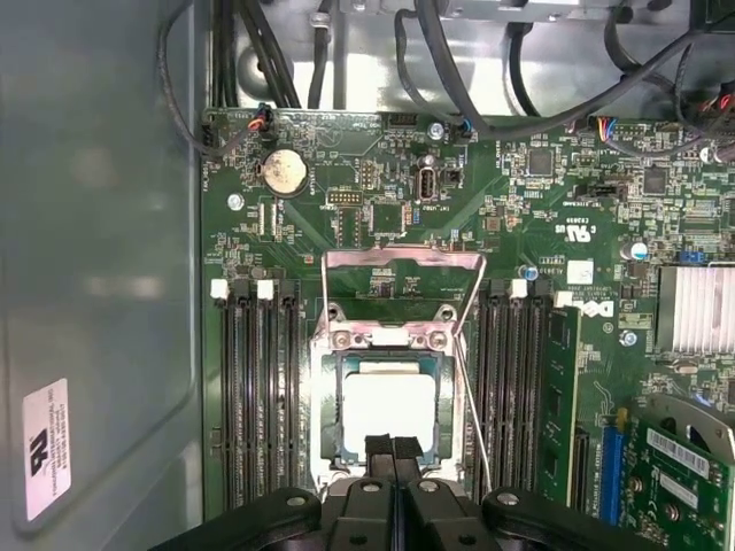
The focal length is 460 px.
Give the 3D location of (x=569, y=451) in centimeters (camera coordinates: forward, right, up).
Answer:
(19.9, 8.9, -7.5)

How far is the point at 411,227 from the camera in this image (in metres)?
0.22

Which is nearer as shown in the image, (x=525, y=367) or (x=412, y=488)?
(x=412, y=488)

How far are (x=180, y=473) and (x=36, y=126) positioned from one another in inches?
6.36

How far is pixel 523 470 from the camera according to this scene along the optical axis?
231 millimetres

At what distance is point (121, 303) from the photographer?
14.9 centimetres

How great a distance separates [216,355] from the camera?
0.731ft

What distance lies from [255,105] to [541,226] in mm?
158

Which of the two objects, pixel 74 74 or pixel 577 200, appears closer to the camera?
pixel 74 74

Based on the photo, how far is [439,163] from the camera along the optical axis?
0.727 feet

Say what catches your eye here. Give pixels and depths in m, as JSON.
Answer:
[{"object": "socket", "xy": [327, 396], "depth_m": 0.224}, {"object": "motherboard", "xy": [345, 172], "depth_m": 0.220}, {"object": "cpu", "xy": [389, 404], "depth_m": 0.219}]

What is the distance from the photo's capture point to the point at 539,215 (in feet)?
0.74

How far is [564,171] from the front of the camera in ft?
0.73

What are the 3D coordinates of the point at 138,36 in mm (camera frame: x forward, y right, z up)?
(156, -79, 85)

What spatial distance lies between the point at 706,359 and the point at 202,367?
0.26 m

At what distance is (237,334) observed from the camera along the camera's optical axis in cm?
22.1

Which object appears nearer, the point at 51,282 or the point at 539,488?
the point at 51,282

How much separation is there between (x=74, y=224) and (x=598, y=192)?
21.7 centimetres
